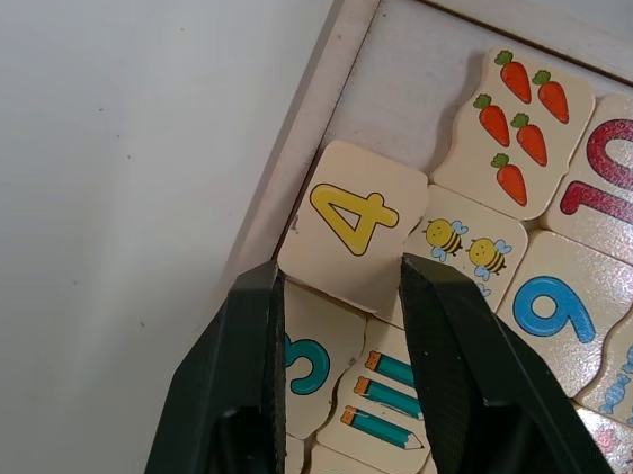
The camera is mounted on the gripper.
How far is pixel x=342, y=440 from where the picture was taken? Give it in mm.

Around 114 mm.

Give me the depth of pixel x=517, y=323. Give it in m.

Close to 0.109 m.

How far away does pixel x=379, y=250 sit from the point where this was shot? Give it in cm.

The camera is 10.4 cm from pixel x=379, y=250.

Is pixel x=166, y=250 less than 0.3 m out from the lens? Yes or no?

Yes.

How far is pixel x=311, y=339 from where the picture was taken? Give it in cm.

The depth is 11.1 cm.

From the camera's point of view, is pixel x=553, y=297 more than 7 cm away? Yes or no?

Yes.

